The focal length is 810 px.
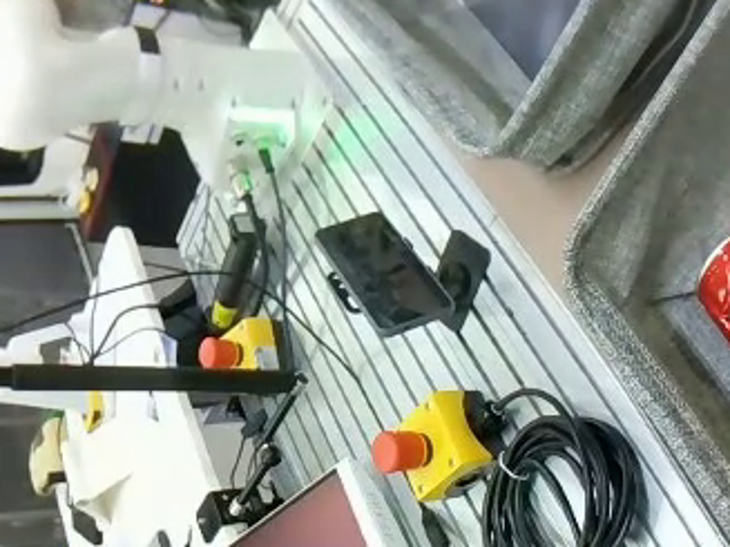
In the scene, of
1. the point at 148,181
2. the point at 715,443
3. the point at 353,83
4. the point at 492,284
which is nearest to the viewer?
the point at 715,443

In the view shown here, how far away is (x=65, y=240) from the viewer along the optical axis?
3.910 meters

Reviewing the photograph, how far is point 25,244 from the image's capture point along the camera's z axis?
12.314 feet

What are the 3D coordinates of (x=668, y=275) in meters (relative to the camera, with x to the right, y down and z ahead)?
(0.157, -0.002, 0.401)

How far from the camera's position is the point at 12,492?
292.0 centimetres

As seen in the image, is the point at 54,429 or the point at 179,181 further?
the point at 179,181

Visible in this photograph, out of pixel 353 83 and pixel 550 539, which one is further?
pixel 353 83

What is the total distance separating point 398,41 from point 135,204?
1932 millimetres

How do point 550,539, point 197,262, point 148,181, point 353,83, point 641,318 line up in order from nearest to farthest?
point 641,318 → point 550,539 → point 353,83 → point 197,262 → point 148,181

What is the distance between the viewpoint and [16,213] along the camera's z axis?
370.7 centimetres

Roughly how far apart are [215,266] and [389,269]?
19.40 inches

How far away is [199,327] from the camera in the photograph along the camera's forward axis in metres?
1.146

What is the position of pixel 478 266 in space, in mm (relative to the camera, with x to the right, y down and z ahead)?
(105, -7, 749)

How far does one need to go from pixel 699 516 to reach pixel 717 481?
0.276 metres

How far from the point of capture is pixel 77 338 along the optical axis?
49.00 inches

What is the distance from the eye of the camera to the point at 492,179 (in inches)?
20.72

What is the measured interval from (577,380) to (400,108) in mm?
364

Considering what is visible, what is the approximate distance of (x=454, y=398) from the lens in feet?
2.326

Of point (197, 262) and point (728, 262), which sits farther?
point (197, 262)

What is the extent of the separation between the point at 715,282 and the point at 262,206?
76.5 cm

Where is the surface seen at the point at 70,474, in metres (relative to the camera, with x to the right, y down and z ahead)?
(-0.479, 0.316, 1.226)

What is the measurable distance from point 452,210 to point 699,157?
16.72 inches

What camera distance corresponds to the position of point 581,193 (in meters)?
0.470
